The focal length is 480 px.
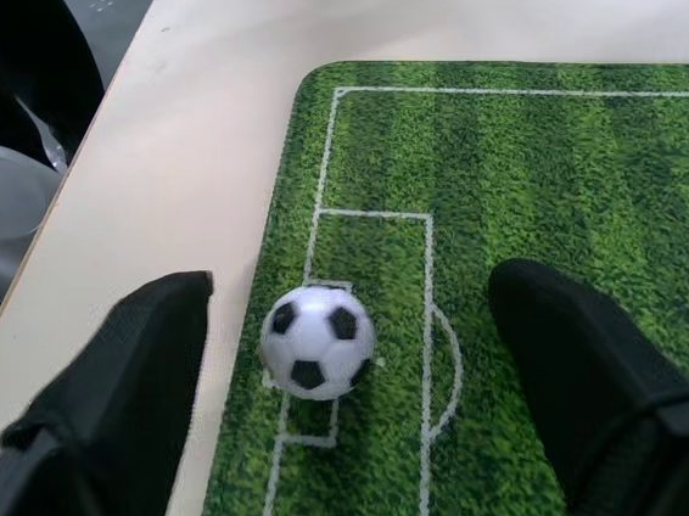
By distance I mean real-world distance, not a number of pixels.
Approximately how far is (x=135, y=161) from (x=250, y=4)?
3.33 inches

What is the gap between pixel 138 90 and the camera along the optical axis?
0.160m

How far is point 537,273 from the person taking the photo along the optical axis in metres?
0.091

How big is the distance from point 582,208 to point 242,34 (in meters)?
0.131

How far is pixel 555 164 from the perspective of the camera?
134 mm

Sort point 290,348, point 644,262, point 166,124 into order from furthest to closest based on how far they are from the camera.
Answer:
point 166,124, point 644,262, point 290,348

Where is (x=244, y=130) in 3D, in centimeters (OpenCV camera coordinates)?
(-3.1, -4.0, 14.8)

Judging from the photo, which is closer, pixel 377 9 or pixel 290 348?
pixel 290 348

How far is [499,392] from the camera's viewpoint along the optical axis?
0.332ft

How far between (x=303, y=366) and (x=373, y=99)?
0.094 metres

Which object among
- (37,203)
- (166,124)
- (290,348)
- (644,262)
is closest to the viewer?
(290,348)

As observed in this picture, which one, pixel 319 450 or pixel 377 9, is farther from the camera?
pixel 377 9

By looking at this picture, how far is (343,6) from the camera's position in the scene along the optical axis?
0.182 meters

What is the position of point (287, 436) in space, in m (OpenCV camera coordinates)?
(-0.012, 0.037, 0.099)

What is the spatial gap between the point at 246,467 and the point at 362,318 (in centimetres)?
3.8

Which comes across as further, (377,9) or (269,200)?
(377,9)

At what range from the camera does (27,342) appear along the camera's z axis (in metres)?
0.116

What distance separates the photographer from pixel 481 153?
5.42 inches

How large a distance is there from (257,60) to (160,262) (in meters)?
0.083

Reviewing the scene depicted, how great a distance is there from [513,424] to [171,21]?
0.593 feet

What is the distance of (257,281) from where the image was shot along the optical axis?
119mm

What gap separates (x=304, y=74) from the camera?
6.36 inches

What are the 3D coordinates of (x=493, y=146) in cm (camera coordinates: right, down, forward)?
(4.3, -3.2, 13.9)
